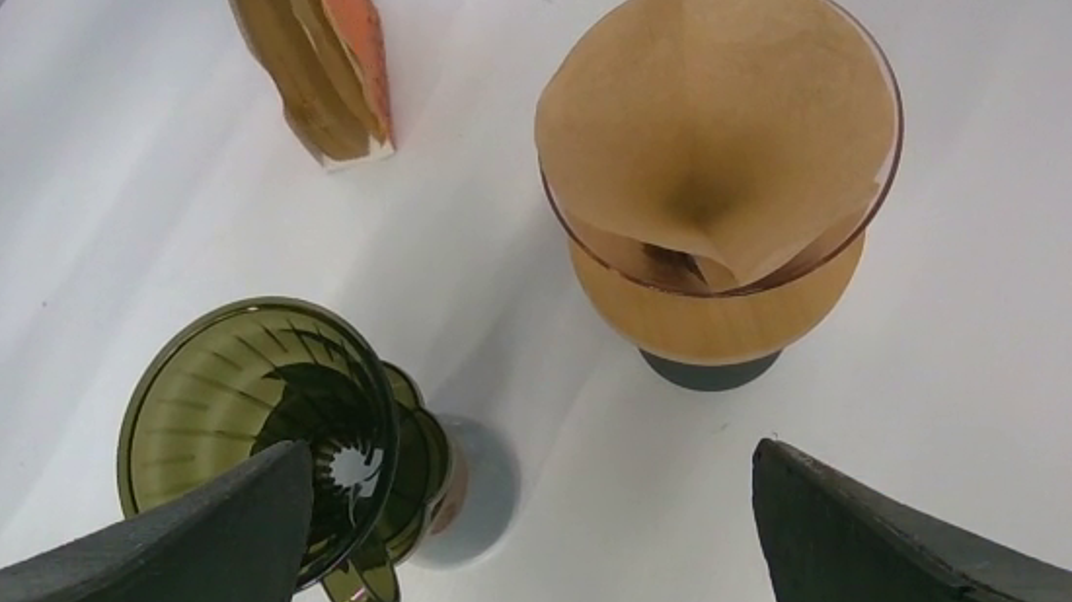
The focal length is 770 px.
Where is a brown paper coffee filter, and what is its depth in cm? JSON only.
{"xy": [718, 121], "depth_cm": 28.7}
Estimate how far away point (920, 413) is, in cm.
40.7
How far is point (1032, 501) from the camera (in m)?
0.385
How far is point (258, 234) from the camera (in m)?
0.530
